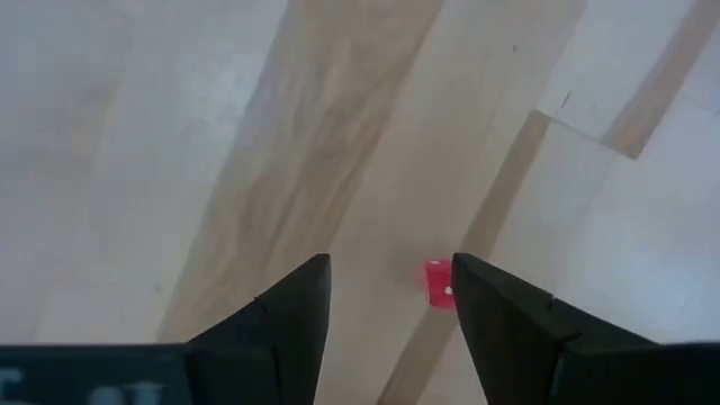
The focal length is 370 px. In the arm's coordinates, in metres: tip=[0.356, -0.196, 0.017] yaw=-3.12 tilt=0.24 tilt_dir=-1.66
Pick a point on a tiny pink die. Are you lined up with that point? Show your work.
Tiny pink die: pixel (438, 282)
Where the gripper would land: (388, 249)
Error right in the image ≈ 0.019 m
Error up in the image ≈ -0.012 m
Image right, in the arm's axes = (cos(yaw), sin(yaw)) = (cos(-3.12), sin(-3.12)) = (-1.000, -0.022)
Image up, in the arm's axes = (-sin(yaw), cos(yaw)) = (0.022, -1.000)
Move = error right * image right + error up * image up = 0.019 * (-1.000, -0.022) + (-0.012) * (0.022, -1.000) = (-0.019, 0.012) m
New position = tip + move = (0.356, -0.196) + (-0.019, 0.012) = (0.337, -0.184) m
Length of the move = sqrt((-0.019)^2 + 0.012^2) = 0.022 m
Lined up (within 0.02 m)? 0.022 >= 0.02, so no
